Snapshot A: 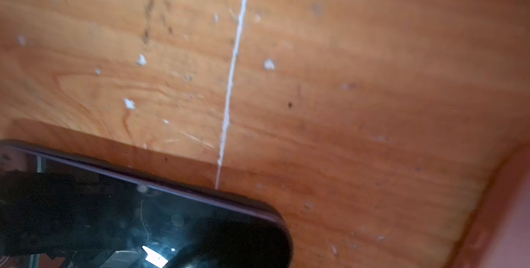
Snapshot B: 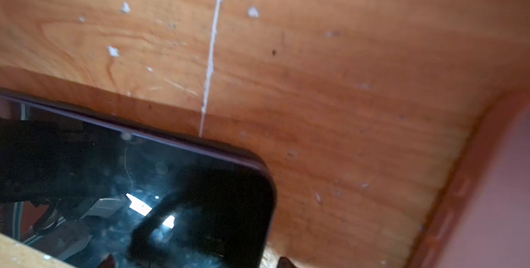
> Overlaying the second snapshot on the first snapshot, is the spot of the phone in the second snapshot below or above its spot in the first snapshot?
Above
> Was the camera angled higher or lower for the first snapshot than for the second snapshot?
Higher
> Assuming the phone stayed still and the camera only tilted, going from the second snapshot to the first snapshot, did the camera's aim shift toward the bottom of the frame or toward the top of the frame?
Toward the top of the frame
